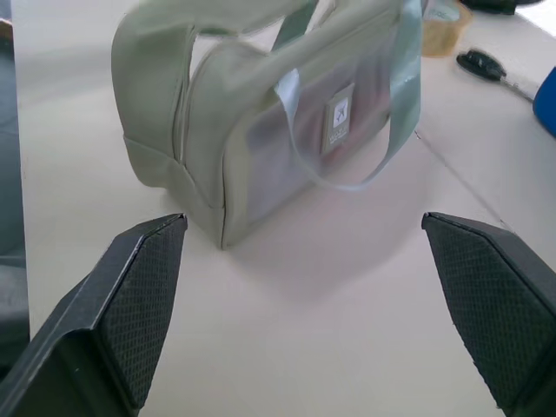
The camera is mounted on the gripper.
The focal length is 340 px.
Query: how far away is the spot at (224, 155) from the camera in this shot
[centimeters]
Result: 19.1 centimeters
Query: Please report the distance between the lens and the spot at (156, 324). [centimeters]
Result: 7.5 centimeters
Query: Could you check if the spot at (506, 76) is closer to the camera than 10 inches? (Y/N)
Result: N
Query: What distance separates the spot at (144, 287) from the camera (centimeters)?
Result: 7.0 centimeters
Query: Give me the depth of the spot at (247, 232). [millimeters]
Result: 280 millimeters
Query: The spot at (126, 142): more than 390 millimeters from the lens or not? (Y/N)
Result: N
